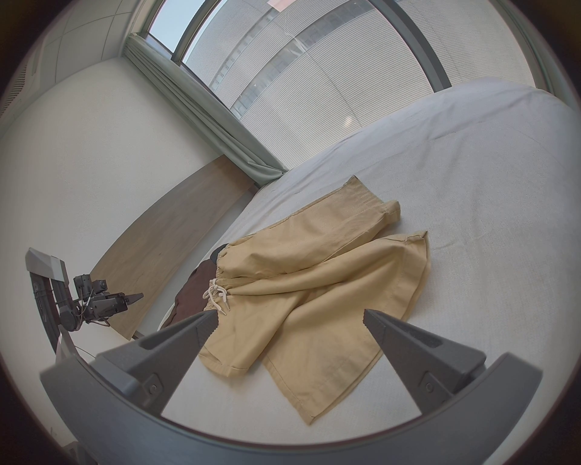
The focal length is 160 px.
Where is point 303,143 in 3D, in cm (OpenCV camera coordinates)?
(11.1, -69.5, 111.5)

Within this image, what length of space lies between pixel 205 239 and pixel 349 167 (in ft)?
3.18

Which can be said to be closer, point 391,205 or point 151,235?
point 391,205

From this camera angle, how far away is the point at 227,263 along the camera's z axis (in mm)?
383

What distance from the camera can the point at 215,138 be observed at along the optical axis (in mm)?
1098

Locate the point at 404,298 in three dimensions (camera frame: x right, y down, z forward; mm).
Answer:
(107, 61, 119)

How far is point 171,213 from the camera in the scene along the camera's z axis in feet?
2.85

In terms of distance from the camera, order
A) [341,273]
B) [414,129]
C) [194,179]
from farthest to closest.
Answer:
[194,179] > [414,129] > [341,273]

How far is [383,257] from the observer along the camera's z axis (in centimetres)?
14.4

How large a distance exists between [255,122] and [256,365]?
4.760 feet

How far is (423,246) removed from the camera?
120 mm

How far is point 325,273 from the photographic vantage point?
0.623 feet

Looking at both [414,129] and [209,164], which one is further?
[209,164]

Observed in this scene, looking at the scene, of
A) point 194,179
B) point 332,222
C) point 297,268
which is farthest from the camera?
point 194,179

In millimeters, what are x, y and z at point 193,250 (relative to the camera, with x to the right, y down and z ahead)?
(-622, 115, 927)

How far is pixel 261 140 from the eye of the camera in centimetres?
120.1

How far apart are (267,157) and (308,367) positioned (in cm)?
131.3

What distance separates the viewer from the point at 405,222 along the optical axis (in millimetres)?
186

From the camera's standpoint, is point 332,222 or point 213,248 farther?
point 213,248

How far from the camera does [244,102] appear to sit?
3.341 ft

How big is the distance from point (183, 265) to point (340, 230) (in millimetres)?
991

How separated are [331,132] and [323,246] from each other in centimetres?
110.6

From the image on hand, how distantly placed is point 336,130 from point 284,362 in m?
1.25
